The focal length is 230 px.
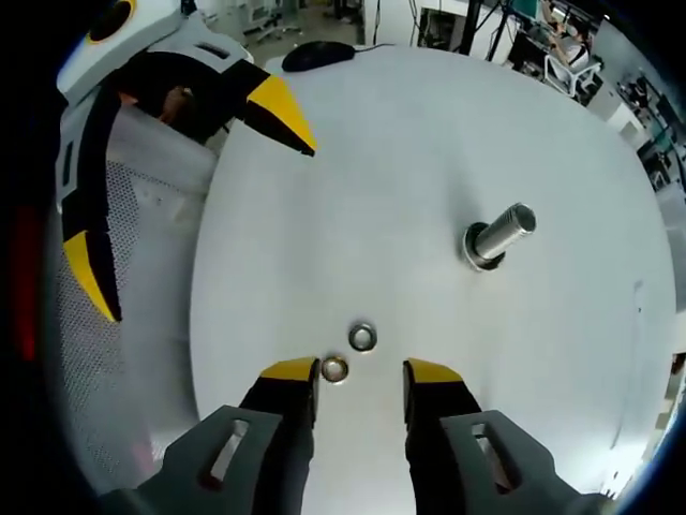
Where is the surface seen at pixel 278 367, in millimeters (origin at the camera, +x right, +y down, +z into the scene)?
(-34, 48, 92)

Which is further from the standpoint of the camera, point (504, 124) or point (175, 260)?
point (504, 124)

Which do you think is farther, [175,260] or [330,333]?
[175,260]

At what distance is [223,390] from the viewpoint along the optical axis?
14.0 centimetres

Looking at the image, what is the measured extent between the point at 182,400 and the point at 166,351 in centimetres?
5.1

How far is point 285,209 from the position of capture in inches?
6.85

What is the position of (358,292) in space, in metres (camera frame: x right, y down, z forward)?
(0.005, 0.021, 0.154)

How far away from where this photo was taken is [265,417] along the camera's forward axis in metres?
0.061

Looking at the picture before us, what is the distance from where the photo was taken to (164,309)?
0.152m

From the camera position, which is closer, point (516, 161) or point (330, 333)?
point (330, 333)

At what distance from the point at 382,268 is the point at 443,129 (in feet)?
0.519

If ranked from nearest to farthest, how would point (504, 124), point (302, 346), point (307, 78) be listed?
1. point (302, 346)
2. point (504, 124)
3. point (307, 78)

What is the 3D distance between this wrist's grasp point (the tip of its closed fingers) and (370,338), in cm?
2.4

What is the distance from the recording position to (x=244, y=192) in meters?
0.182

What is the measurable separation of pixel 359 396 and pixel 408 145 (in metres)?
0.208

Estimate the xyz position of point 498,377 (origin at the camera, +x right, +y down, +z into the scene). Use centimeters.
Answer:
(11.1, 8.7, 12.9)

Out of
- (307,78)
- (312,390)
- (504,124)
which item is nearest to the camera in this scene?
(312,390)

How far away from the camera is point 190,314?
0.158 m

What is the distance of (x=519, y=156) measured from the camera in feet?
0.583

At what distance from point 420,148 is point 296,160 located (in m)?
0.113

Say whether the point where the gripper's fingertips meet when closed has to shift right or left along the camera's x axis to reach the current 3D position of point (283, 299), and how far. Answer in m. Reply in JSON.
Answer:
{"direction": "left", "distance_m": 0.053}

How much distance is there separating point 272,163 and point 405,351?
0.628 ft

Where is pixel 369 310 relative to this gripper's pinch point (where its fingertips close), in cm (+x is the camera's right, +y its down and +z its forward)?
(0.8, -2.9, 2.5)

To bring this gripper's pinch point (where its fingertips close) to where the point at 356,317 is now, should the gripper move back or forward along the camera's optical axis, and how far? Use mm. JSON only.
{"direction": "forward", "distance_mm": 24}

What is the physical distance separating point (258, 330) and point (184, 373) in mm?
103

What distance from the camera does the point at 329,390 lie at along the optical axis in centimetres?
13.8

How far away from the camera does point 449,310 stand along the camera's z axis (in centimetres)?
14.6
